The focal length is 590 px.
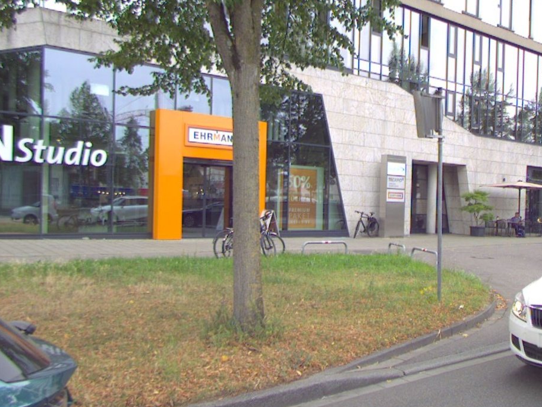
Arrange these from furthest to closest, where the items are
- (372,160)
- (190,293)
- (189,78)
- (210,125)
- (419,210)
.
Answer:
(419,210) > (372,160) > (210,125) > (189,78) > (190,293)

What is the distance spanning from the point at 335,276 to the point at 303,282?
1.02 meters

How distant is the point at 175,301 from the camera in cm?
803

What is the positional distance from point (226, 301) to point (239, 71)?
2.35m

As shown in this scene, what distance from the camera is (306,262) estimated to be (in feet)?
42.2

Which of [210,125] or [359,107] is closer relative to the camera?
[210,125]

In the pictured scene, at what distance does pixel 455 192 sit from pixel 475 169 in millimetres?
1824

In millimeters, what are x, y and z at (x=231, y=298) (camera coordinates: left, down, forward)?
(409, 975, 6355)

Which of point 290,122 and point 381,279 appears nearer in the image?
point 381,279

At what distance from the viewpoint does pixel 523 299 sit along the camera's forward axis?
5.43 meters

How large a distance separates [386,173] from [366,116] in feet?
8.11

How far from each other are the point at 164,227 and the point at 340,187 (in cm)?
776

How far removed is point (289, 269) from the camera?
11634 mm

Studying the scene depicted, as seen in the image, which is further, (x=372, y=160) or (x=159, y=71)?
(x=372, y=160)

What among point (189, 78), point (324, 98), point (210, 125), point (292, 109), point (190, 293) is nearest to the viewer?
point (190, 293)

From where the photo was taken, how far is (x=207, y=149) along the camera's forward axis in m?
20.0

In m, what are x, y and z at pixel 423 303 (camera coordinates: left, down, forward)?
(-2.18, 1.37, 8.23)

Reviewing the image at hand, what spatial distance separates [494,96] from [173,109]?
18262 mm

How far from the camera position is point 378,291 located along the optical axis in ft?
29.2

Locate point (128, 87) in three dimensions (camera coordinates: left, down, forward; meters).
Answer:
(2.13, -1.69, 9.30)

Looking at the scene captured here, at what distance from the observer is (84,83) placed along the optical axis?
42.8 m

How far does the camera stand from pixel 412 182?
28.5 m

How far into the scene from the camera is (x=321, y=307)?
7.63 m
